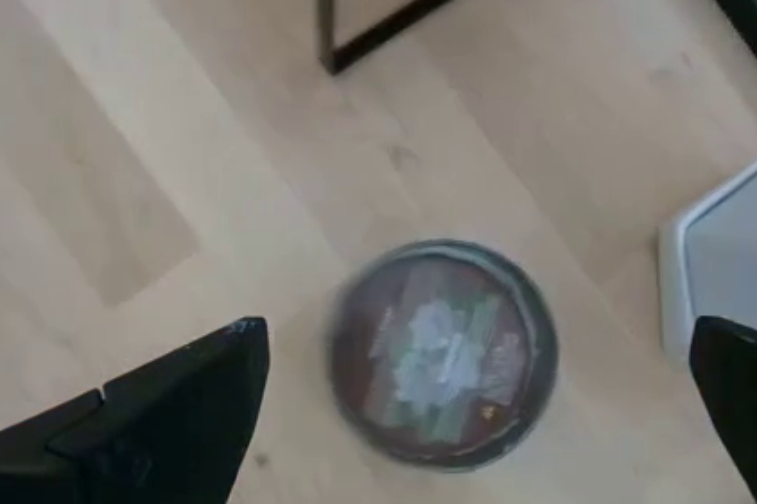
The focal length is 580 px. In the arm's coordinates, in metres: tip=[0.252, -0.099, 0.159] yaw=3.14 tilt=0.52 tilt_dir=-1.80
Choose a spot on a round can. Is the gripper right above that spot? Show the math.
Round can: at (445, 375)
Where the gripper would land: (420, 335)
Offset right in the image ≈ 0.010 m
Offset up in the image ≈ -0.014 m
Image right, in the arm's axes = (cos(yaw), sin(yaw)) = (cos(3.14), sin(3.14)) = (-1.000, 0.002)
Image up, in the arm's axes = (-sin(yaw), cos(yaw)) = (-0.002, -1.000)
Move = offset right × image right + offset up × image up = 0.010 × (-1.000, 0.002) + (-0.014) × (-0.002, -1.000) = (-0.010, 0.014) m
Goal = tip + move = (0.252, -0.099) + (-0.010, 0.014) = (0.242, -0.085) m
Distance to move = √((-0.010)² + 0.014²) = 0.017 m
Lined up (within 0.02 m)? 0.017 < 0.02, so yes
